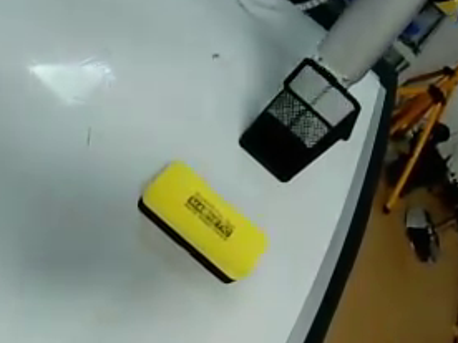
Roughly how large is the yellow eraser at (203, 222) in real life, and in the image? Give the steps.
Real span ≈ 10.8 cm
Opposite edges: (155, 180), (252, 266)
Span in pixels = √((252 − 155)² + (266 − 180)²) = 130 px
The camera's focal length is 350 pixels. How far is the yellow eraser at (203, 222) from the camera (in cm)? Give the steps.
Distance = focal length × real span / span in pixels = 350 × 10.8 / 130 = 29.1 cm
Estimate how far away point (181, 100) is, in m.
0.369
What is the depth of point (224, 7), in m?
0.492
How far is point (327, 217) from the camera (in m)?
0.378
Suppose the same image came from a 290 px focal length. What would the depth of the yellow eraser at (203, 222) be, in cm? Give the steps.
Distance = focal length × real span / span in pixels = 290 × 10.8 / 130 = 24.1 cm
